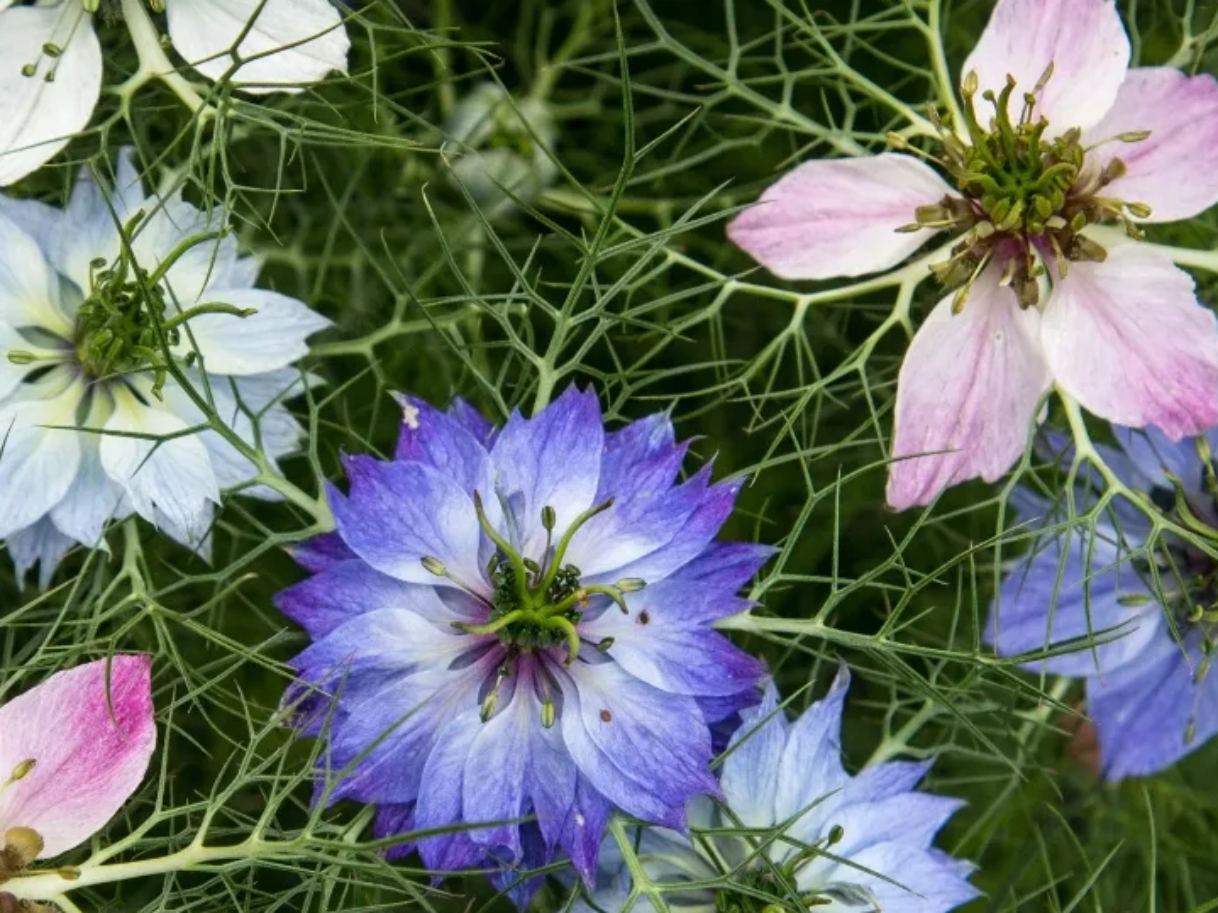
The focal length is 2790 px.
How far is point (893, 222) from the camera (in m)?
0.247
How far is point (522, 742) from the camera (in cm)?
22.8
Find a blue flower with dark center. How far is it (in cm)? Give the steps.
Location: (522, 634)
Opposite edges: (420, 856), (636, 422)
Apparent size = √((636 - 420)² + (856 - 422)²) = 485 px
Actual size ≈ 4.0 cm
Distance = focal length · actual size / apparent size = 2790 · 4.0 / 485 = 23.0 cm
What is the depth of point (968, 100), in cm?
24.8
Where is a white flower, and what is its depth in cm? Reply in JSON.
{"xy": [92, 365], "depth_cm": 24.6}
